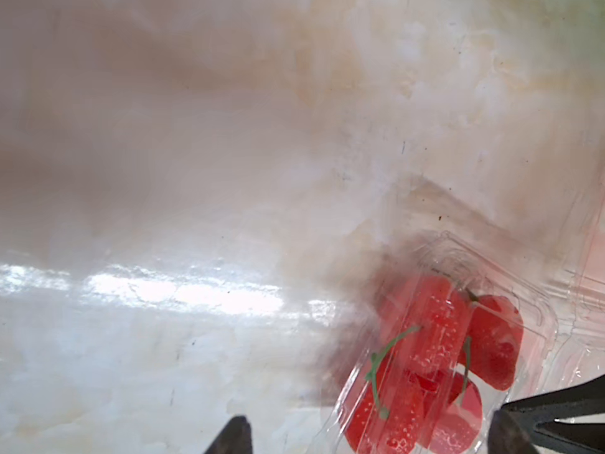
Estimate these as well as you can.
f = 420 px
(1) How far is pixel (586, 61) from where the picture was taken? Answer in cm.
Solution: about 20.0 centimeters
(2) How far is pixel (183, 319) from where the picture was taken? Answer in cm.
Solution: about 16.3 centimeters
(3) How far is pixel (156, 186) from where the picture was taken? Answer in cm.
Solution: about 14.4 centimeters
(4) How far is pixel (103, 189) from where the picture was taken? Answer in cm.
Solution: about 13.9 centimeters
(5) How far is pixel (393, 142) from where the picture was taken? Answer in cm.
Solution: about 17.2 centimeters
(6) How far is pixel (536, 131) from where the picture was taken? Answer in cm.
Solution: about 20.3 centimeters
